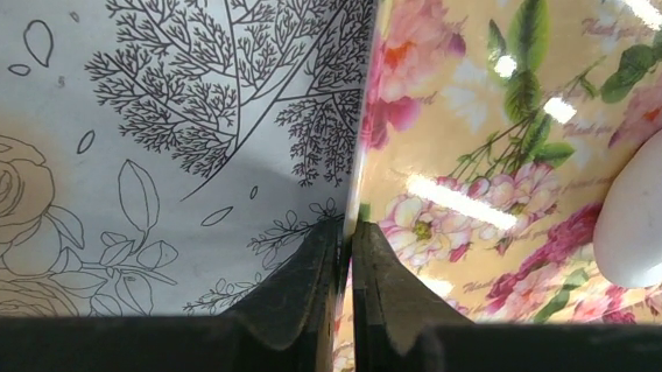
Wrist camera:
How far to the side of the end effector does the floral tray located at (594,11) lie?
(A) left by 72mm
(B) right by 72mm

B

